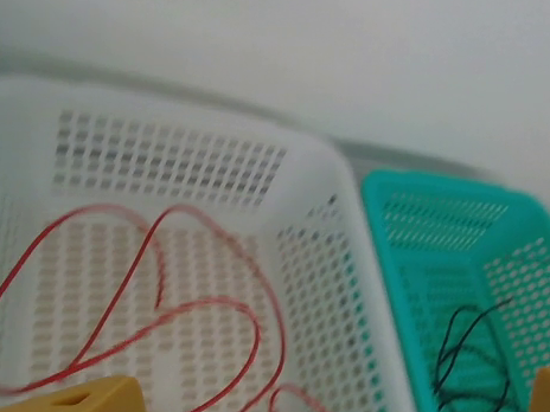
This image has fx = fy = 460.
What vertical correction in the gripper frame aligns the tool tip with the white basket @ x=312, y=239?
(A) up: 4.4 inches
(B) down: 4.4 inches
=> B
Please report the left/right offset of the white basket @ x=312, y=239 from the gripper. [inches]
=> Left: 0.7 inches
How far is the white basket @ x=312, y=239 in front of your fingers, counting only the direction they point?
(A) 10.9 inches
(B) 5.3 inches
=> A
